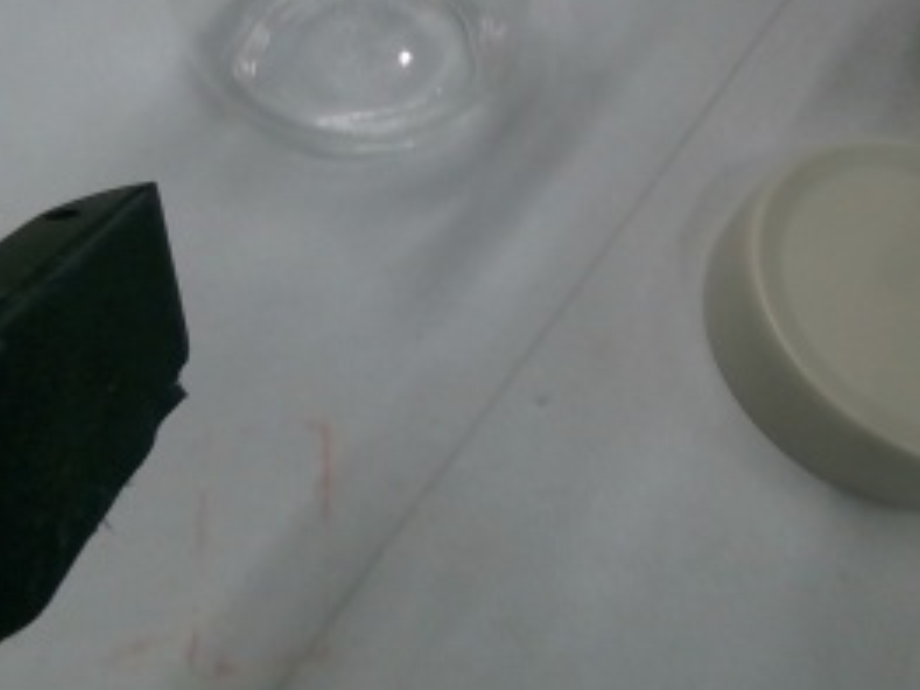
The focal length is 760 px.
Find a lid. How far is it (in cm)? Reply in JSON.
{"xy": [865, 323], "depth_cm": 15.4}
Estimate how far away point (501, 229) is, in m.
0.178
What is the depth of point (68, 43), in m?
0.192
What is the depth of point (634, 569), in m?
0.144
